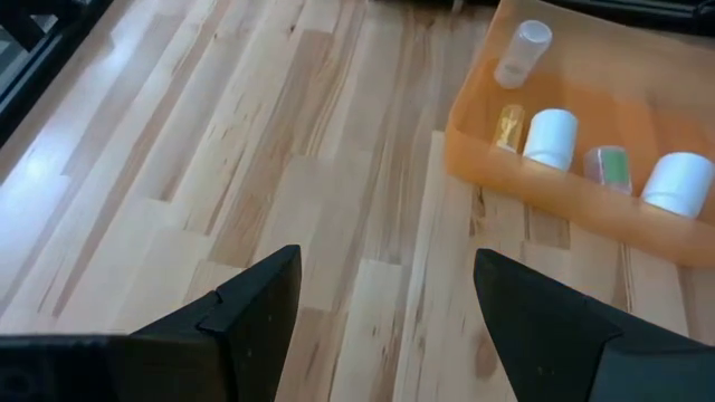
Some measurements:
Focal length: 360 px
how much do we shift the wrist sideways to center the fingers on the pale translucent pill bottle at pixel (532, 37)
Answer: right by 0.147 m
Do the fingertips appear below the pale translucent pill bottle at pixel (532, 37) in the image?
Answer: yep
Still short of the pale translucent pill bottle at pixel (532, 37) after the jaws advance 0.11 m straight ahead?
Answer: yep
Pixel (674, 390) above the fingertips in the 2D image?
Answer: nope
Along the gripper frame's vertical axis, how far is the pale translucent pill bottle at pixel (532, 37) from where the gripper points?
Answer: up by 0.087 m
